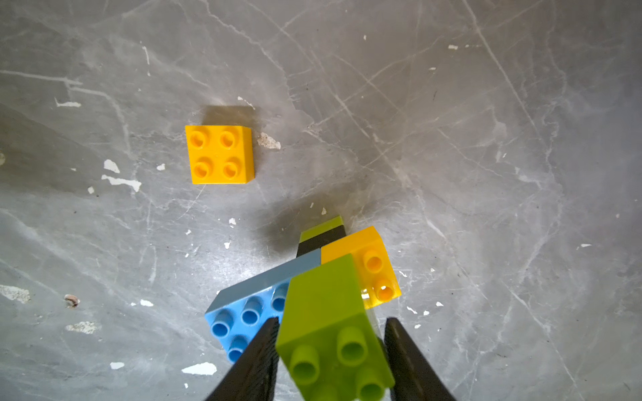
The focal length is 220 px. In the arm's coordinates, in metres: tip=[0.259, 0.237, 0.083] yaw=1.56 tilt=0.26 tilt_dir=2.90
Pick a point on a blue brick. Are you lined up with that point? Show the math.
Blue brick: at (248, 302)
Where the gripper would land: (331, 328)
Gap right in the picture ≈ -0.041 m
Gap up in the picture ≈ -0.002 m
Picture right, in the arm's axes = (cos(yaw), sin(yaw)) = (cos(1.56), sin(1.56)) = (0.011, 1.000)
Picture up, in the arm's axes = (-sin(yaw), cos(yaw)) = (-1.000, 0.011)
Move = gap right × picture right + gap up × picture up = -0.041 × (0.011, 1.000) + (-0.002) × (-1.000, 0.011) = (0.002, -0.041) m
New position = tip + move = (0.259, 0.237) + (0.002, -0.041) = (0.261, 0.196) m
Length of the move = √(0.002² + (-0.041)²) = 0.041 m
Lined up (within 0.02 m)? 0.041 ≥ 0.02, so no
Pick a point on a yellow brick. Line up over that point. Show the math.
Yellow brick: at (219, 145)
Where the gripper would land: (331, 328)
Gap right in the picture ≈ -0.063 m
Gap up in the picture ≈ 0.071 m
Picture right, in the arm's axes = (cos(yaw), sin(yaw)) = (cos(1.56), sin(1.56)) = (0.011, 1.000)
Picture up, in the arm's axes = (-sin(yaw), cos(yaw)) = (-1.000, 0.011)
Move = gap right × picture right + gap up × picture up = -0.063 × (0.011, 1.000) + 0.071 × (-1.000, 0.011) = (-0.072, -0.062) m
New position = tip + move = (0.259, 0.237) + (-0.072, -0.062) = (0.187, 0.175) m
Length of the move = √((-0.072)² + (-0.062)²) = 0.095 m
Lined up to begin with (within 0.02 m)? 0.095 ≥ 0.02, so no
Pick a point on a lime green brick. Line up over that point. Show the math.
Lime green brick: at (328, 346)
Where the gripper would land: (331, 328)
Gap right in the picture ≈ -0.002 m
Gap up in the picture ≈ 0.014 m (measured parallel to the ground, though from here the point appears below the landing spot)
Picture right, in the arm's axes = (cos(yaw), sin(yaw)) = (cos(1.56), sin(1.56)) = (0.011, 1.000)
Picture up, in the arm's axes = (-sin(yaw), cos(yaw)) = (-1.000, 0.011)
Move = gap right × picture right + gap up × picture up = -0.002 × (0.011, 1.000) + 0.014 × (-1.000, 0.011) = (-0.014, -0.002) m
New position = tip + move = (0.259, 0.237) + (-0.014, -0.002) = (0.245, 0.235) m
Length of the move = √((-0.014)² + (-0.002)²) = 0.014 m
Lined up to begin with (within 0.02 m)? 0.014 < 0.02, so yes
